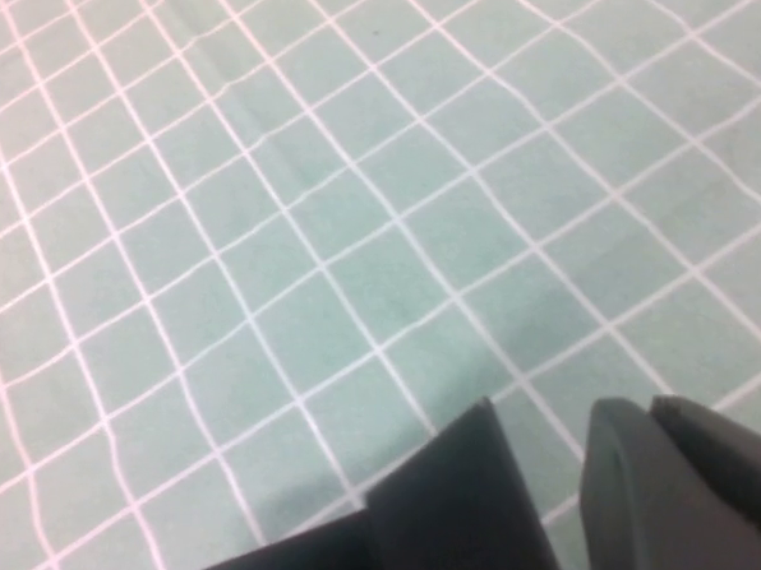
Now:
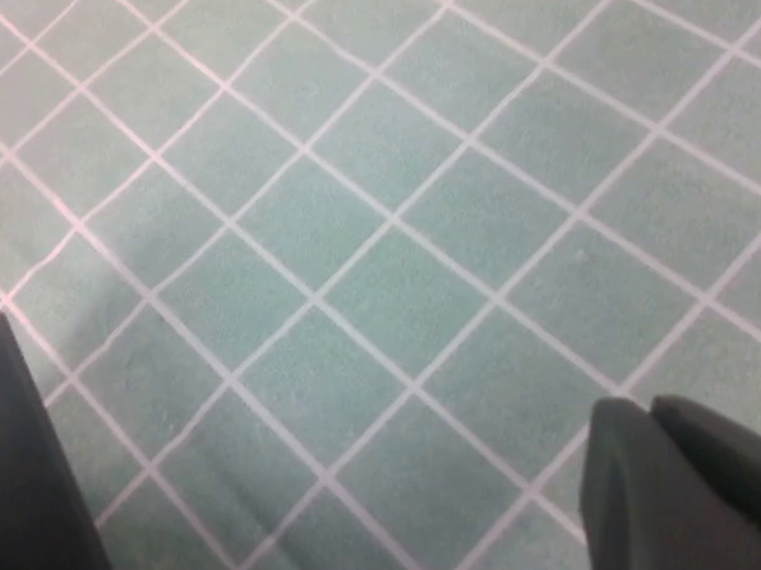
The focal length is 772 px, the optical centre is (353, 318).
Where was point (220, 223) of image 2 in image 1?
[593, 325]
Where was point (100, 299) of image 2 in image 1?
[469, 371]
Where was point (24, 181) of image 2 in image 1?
[404, 247]
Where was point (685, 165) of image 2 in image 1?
out of view
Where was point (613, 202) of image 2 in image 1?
out of view
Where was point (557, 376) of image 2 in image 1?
out of view
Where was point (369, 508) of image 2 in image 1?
out of view
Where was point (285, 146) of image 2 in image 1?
[667, 263]
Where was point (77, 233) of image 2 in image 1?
[450, 306]
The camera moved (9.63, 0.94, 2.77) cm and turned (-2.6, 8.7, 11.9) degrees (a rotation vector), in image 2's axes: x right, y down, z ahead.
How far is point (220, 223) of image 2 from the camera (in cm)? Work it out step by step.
In image 1: (593, 325)
Lens distortion: small
With the camera's turn undone = (593, 325) rotated by (2.6, -8.7, -11.9) degrees = (463, 254)
Disparity in x = 463 - 220 = 243 px
Pixels from centre = 463 - 353 = 110 px
Depth = (focal length * move right - pixels from centre * move ahead) / disparity = (772 * 9.63 - 110 * 2.77) / 243 = (7434.36 - 304.7) / 243 = 7129.66 / 243 = 29.3 cm
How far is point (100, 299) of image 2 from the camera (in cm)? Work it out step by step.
In image 1: (469, 371)
Lens distortion: small
With the camera's turn undone = (469, 371) rotated by (2.6, -8.7, -11.9) degrees = (356, 323)
Disparity in x = 356 - 100 = 256 px
Pixels from centre = 356 - 353 = 3 px
Depth = (focal length * move right - pixels from centre * move ahead) / disparity = (772 * 9.63 - 3 * 2.77) / 256 = (7434.36 - 8.31) / 256 = 7426.05 / 256 = 29.0 cm
